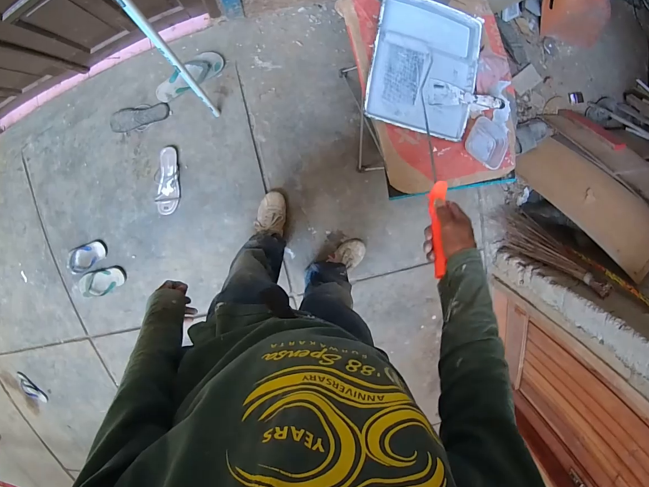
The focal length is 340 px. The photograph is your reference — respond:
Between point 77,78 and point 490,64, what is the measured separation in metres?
1.449

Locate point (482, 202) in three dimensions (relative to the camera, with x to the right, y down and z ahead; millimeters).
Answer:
(660, -176, 1322)

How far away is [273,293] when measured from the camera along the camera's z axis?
1.748 ft

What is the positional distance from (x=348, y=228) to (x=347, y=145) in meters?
0.305

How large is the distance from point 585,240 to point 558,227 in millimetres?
142

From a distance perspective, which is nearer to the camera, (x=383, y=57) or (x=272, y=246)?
(x=383, y=57)

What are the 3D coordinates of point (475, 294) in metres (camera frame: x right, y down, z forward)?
(0.203, 0.066, 0.427)

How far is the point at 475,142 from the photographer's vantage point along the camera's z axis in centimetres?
81.4

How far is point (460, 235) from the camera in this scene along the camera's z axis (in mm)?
468

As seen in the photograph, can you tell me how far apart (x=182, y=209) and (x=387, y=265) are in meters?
0.818

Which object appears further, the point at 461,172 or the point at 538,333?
the point at 538,333

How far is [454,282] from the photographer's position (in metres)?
0.471

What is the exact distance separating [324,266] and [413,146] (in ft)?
1.781

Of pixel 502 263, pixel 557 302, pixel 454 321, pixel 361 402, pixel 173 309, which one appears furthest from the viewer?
pixel 502 263

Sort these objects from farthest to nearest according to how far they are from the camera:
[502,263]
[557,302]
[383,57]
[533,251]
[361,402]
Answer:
1. [502,263]
2. [533,251]
3. [557,302]
4. [383,57]
5. [361,402]

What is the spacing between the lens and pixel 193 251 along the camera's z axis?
1.231 meters

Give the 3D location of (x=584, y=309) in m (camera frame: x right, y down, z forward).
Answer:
(0.808, 0.187, 0.823)

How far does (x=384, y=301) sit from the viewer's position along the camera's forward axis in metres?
1.390

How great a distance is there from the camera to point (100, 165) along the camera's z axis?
1.093m

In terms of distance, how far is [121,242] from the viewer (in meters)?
1.173

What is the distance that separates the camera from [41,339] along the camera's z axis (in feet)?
3.913

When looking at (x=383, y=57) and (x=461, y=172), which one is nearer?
(x=383, y=57)

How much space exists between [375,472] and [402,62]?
83.4cm
